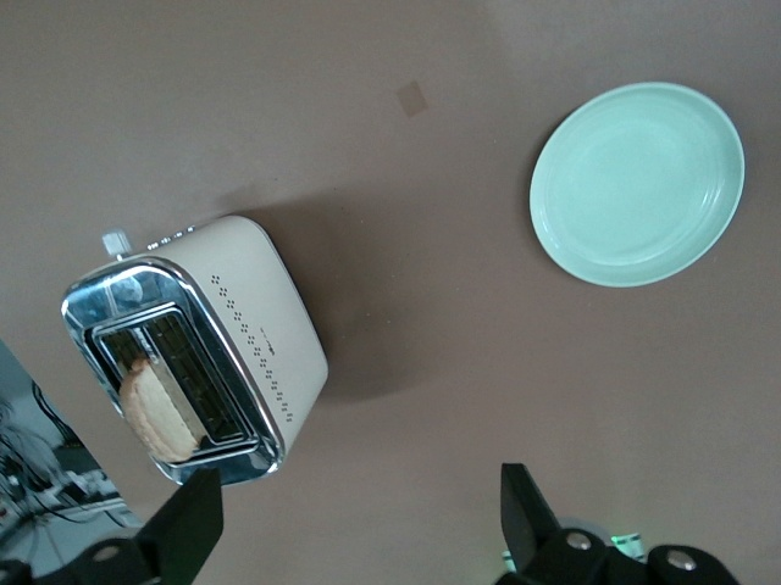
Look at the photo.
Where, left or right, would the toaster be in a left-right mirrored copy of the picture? right
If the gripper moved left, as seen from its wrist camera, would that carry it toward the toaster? yes
